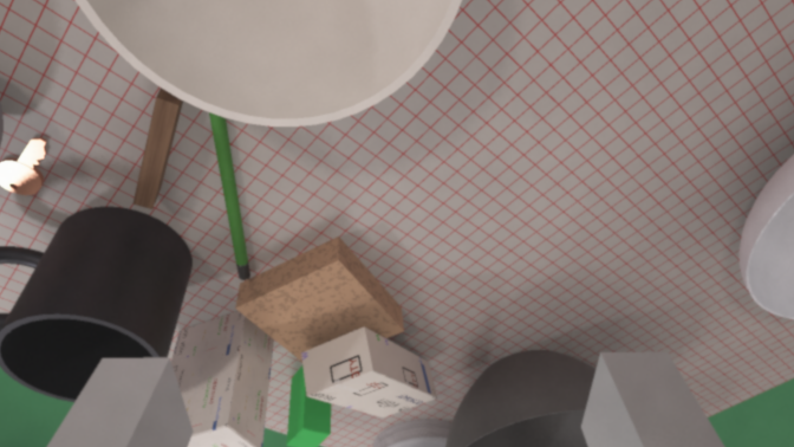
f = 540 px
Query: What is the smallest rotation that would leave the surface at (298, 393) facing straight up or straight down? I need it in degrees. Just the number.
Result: 90
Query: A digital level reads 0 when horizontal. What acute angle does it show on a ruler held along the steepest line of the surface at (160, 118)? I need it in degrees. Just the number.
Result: 0
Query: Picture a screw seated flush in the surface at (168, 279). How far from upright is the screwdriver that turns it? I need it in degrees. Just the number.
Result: 90
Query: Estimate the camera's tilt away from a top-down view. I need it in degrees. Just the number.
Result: 41
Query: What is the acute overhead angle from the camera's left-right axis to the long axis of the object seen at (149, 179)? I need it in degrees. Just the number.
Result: 64
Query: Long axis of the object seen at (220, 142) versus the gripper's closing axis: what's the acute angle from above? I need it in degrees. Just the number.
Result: 85
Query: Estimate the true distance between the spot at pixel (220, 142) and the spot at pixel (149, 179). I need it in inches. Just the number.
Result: 1.5
